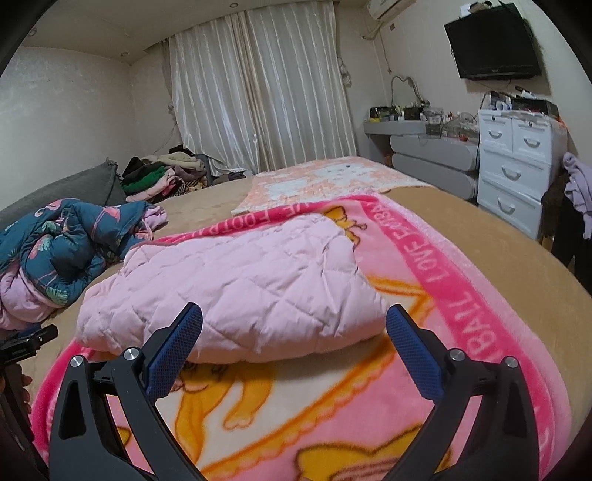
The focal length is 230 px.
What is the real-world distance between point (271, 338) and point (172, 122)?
3087 millimetres

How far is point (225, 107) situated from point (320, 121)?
1.170 meters

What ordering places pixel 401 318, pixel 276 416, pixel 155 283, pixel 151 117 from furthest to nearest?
pixel 151 117
pixel 155 283
pixel 276 416
pixel 401 318

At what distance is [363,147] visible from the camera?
8.799 ft

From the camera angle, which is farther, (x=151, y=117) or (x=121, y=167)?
(x=151, y=117)

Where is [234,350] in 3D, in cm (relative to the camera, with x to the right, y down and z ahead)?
(-7.1, 12.7, 24.1)

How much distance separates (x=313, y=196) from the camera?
34.51 inches

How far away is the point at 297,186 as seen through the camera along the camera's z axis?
3.605 feet

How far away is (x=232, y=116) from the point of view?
235.8 centimetres

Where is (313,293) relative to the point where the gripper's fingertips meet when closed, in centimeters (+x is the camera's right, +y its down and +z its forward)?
(2.1, 2.1, 12.6)

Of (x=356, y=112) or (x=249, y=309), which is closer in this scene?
(x=249, y=309)

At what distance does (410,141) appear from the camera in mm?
1671

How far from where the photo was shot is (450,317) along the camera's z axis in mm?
253

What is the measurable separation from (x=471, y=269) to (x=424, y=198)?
395 mm

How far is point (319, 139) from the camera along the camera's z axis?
2.617 meters

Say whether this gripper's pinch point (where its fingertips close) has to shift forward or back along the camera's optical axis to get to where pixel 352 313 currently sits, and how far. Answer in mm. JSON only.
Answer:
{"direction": "forward", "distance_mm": 102}

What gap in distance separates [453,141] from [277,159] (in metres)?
2.007

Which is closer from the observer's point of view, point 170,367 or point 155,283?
point 170,367

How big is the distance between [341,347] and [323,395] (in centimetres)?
6.2

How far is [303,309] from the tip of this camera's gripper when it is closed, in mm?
120

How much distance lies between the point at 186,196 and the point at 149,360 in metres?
1.798

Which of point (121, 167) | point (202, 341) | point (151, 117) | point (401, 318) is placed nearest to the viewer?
point (401, 318)

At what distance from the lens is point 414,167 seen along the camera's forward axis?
67.69 inches

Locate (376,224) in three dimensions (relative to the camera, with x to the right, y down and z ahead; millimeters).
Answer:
(206, -46, 541)

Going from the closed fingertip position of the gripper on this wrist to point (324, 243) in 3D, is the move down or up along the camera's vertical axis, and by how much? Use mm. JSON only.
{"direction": "up", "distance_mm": 36}

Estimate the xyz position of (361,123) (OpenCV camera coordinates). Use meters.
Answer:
(0.875, -1.550, 2.553)

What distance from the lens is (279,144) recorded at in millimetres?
2578
